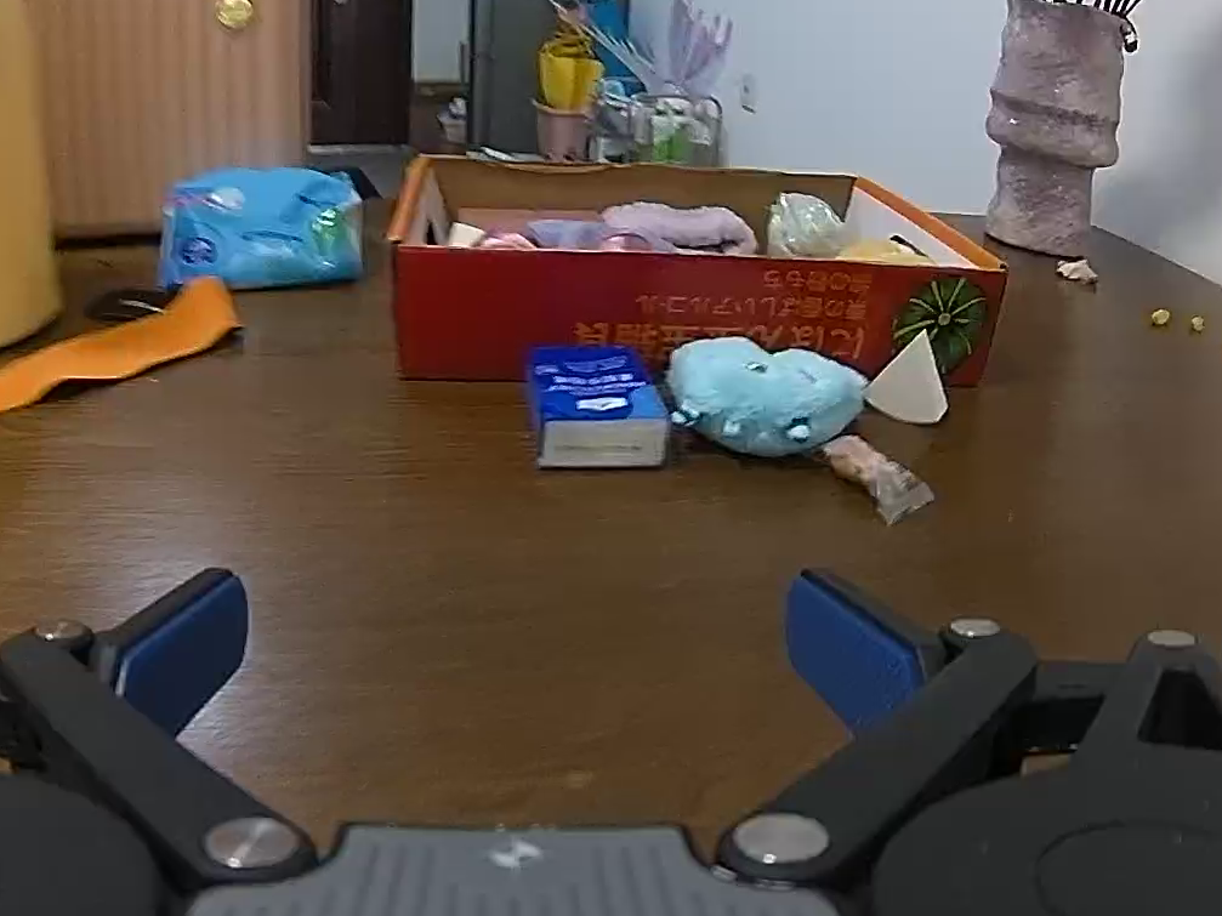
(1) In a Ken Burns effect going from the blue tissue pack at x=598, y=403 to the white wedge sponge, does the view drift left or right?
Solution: Right.
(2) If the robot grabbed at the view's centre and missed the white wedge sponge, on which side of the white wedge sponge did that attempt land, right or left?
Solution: Left.
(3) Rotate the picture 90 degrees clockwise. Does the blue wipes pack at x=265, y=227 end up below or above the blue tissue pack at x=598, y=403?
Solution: Above.
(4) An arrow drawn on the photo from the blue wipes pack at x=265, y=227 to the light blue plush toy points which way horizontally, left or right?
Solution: Right.
